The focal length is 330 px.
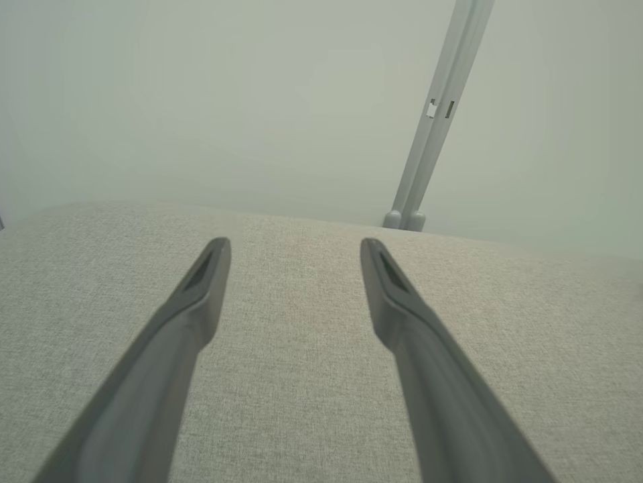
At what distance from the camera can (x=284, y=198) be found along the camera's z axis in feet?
2.432

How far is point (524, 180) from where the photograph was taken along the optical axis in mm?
773

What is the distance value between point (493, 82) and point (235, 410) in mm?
706

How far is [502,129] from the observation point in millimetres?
696

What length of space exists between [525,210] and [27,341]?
0.938m

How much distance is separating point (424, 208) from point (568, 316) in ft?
1.524

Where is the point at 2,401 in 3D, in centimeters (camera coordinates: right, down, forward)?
(-20.2, 10.3, 18.0)

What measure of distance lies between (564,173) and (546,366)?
2.133ft

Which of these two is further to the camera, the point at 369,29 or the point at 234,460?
the point at 369,29

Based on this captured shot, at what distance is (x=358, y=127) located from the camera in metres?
0.670

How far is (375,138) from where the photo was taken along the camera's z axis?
2.260 ft

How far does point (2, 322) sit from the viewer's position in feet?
0.733

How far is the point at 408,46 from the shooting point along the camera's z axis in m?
0.587

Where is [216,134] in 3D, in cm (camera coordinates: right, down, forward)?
(-21.0, -21.7, 63.1)

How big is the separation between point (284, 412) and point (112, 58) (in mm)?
627

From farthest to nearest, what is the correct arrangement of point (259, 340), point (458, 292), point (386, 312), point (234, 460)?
point (458, 292), point (259, 340), point (234, 460), point (386, 312)

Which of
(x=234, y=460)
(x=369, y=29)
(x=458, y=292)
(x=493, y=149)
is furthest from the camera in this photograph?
(x=493, y=149)

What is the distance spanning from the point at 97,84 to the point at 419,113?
620 mm

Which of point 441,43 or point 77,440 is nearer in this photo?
point 77,440

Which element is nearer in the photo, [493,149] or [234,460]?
[234,460]

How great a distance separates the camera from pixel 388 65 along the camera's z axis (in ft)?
1.976

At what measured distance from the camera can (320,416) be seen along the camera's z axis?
220mm

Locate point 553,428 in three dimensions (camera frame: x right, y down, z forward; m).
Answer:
(0.165, 0.133, 0.245)
